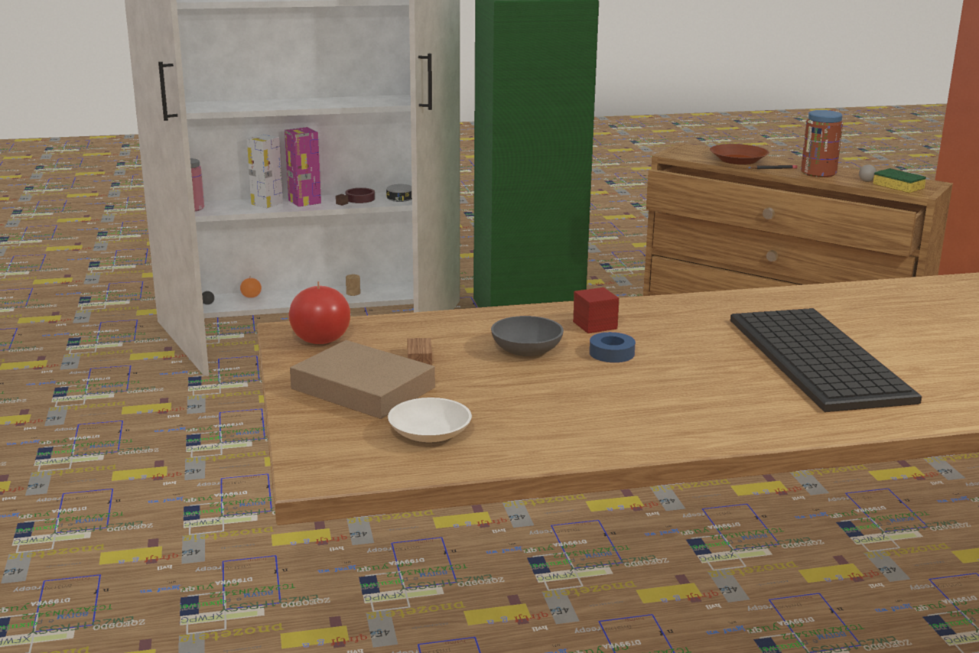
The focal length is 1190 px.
Q: What distance is the block at (420,349) from the camera at? (Unit: feet) A rough figure will do. Answer in a sentence.
A: That's 5ft.
Q: In this picture, how far from the camera is the spot at pixel (822,382)? (Unit: feet) A rough figure will do. Tell me briefly.
A: 5ft.
Q: Which is further into the scene, the spot at pixel (779,553) or the spot at pixel (885,381)? Answer in a sentence.
A: The spot at pixel (779,553) is further.
Q: How far off is the block at (420,349) from the spot at pixel (609,332)? (Unit: feet) A rough figure will do. Tell me briefly.
A: Somewhere around 1ft.
Q: I'm wondering how far the spot at pixel (450,17) is from the keyboard at (824,361). (Unit: feet) A rough figure will do. Tell me briefly.
A: Roughly 7ft.
Q: distance camera the keyboard at (824,361)
(Unit: feet) A rough figure will do. Tell me briefly.
A: Looks like 5ft.
Q: Need to know the nearer one: the spot at pixel (450,17) or the spot at pixel (340,365). Answer in a sentence.
A: The spot at pixel (340,365) is closer.
